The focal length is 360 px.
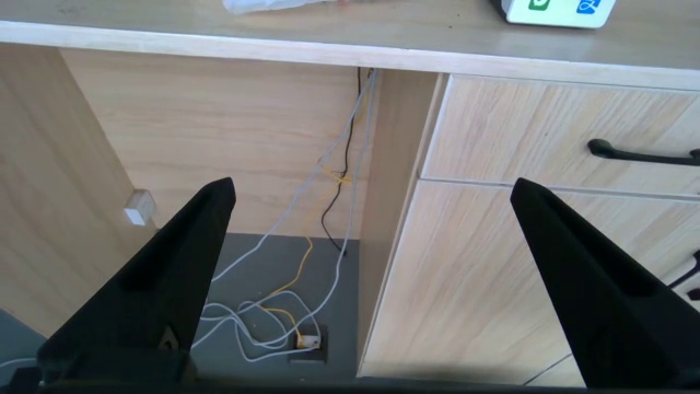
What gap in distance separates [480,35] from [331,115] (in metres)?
0.703

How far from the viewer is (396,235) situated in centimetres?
47.5

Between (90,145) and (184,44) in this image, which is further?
(90,145)

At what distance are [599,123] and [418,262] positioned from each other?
0.274m

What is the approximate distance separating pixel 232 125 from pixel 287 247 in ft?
1.708

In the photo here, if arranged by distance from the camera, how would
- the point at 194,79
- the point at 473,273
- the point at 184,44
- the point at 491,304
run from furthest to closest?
the point at 194,79
the point at 491,304
the point at 473,273
the point at 184,44

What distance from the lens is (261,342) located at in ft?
3.789

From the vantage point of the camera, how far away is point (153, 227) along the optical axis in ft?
4.430

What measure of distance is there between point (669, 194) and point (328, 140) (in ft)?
2.596

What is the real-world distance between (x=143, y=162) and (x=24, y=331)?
1.850ft

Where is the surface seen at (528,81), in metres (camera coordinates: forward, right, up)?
(0.290, 0.140, 0.098)

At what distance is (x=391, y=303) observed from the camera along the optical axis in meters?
0.623

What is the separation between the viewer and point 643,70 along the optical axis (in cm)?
28.2

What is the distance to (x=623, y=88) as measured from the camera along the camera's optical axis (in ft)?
0.960

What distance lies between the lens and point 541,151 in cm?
34.6

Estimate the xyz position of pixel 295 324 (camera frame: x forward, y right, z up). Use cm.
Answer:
(119.1, -18.3, -39.0)

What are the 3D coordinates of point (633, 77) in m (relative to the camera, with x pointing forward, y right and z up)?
(0.285, 0.219, 0.100)

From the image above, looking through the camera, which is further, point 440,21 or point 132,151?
point 132,151

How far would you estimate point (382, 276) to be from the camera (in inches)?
23.05

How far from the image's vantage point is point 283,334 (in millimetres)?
1173

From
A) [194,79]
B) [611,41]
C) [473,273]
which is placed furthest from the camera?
[194,79]

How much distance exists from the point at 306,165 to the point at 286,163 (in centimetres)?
6.5

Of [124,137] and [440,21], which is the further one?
[124,137]
